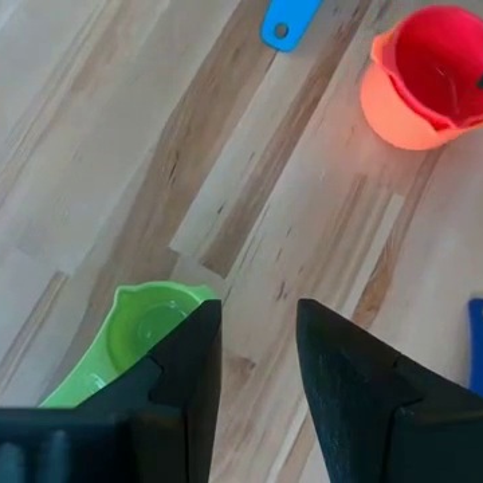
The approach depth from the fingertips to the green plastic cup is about 13.4 cm.
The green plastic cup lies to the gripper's left.
